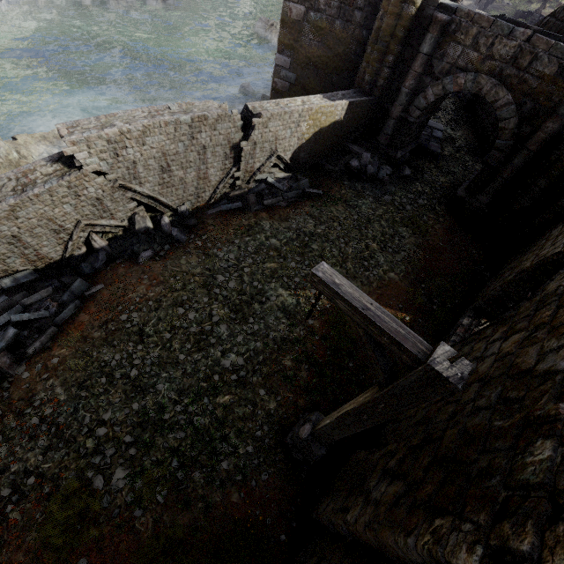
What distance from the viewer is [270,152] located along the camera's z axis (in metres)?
9.51

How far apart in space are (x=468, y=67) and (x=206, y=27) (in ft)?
85.0

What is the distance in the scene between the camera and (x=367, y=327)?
2574 millimetres

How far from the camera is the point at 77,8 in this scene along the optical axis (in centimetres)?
2241

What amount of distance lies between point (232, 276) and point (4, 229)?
5.25 m

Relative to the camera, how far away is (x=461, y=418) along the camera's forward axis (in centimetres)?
392

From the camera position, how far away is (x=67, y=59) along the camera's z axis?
19734mm

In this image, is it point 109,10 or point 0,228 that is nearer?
point 0,228

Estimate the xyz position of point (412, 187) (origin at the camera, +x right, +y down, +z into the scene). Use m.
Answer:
(5.41, -3.92, 11.66)

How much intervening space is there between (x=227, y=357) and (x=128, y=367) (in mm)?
2218

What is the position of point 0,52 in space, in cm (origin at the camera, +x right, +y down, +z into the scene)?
(-1849, -1507, 1852)

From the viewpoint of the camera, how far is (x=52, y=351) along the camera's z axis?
6457 mm

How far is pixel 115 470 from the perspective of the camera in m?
5.36

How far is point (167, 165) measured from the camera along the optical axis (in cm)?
788

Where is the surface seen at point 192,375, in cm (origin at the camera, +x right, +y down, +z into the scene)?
(-206, 216, 648)

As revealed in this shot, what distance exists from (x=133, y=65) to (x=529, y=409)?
92.6ft

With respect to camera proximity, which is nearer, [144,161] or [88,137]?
[88,137]

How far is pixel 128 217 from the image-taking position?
828cm

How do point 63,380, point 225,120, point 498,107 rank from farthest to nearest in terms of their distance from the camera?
point 498,107, point 225,120, point 63,380

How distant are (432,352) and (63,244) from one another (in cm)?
901

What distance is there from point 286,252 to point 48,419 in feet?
22.4

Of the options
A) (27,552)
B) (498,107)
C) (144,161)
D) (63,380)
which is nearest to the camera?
(27,552)

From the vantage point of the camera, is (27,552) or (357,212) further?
(357,212)
